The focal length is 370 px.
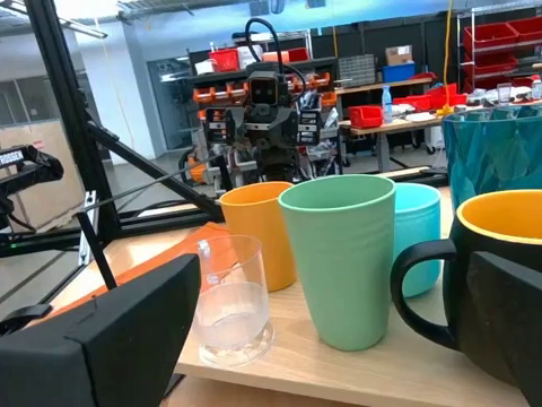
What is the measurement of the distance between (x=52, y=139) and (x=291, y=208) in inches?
194.06

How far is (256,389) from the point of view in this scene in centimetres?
31.6

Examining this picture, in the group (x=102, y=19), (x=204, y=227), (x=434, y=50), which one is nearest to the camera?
(x=204, y=227)

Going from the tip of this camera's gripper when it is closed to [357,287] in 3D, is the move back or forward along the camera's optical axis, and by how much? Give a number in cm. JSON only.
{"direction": "forward", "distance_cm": 13.9}

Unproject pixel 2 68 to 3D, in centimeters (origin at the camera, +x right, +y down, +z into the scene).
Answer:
(-309.5, -156.3, 445.4)

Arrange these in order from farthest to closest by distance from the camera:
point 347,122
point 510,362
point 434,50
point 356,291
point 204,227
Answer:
point 434,50 > point 347,122 > point 204,227 > point 356,291 > point 510,362

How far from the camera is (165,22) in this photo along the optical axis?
4.973 m

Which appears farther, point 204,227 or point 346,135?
point 346,135

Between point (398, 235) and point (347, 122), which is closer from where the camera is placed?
point (398, 235)

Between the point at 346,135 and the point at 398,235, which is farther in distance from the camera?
the point at 346,135

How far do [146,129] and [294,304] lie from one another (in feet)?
17.639

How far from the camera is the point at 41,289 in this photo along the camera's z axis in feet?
9.403

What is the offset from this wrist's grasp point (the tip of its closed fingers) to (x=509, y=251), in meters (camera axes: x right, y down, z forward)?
(0.106, 0.006, 0.073)

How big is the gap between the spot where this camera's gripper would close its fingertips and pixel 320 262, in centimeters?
14.0

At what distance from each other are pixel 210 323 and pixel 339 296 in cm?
10.5

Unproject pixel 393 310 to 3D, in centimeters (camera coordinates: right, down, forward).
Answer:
(10.7, 9.3, 30.9)

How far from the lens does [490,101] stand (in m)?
2.574

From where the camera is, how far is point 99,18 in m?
4.983

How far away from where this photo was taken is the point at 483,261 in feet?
0.310

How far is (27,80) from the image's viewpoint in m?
4.543

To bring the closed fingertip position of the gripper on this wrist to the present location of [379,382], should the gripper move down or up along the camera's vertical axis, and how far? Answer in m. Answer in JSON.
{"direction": "down", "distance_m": 0.102}

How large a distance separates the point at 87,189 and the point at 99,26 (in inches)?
204.40

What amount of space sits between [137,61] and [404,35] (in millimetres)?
3532

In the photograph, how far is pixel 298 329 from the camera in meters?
0.314

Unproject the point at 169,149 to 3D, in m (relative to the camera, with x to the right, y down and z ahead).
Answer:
(-1.456, -0.778, 5.436)

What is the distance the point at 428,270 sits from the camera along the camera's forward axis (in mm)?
310

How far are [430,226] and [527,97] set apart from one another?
2.995m
